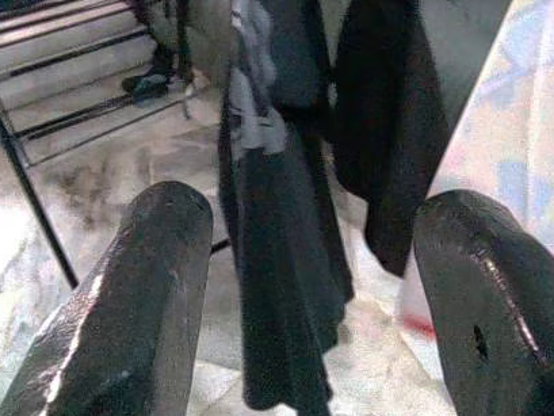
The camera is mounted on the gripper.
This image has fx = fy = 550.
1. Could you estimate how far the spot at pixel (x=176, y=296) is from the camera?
2.8 in
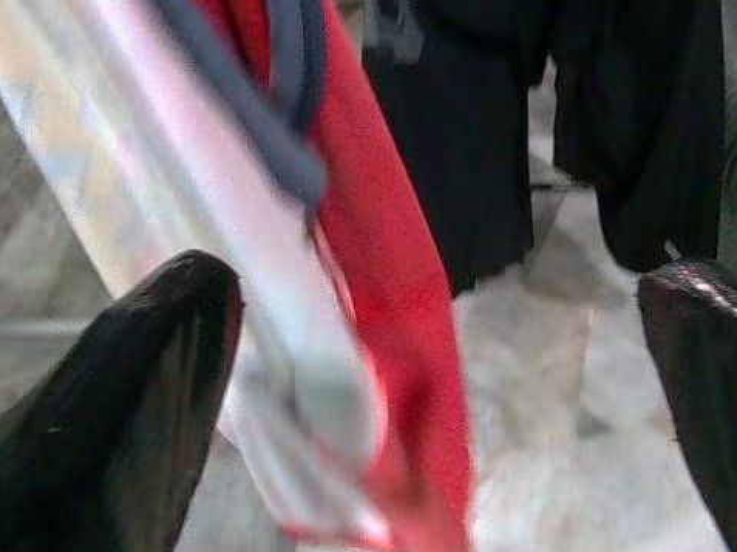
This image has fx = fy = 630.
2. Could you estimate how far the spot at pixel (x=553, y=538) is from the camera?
31.2 in
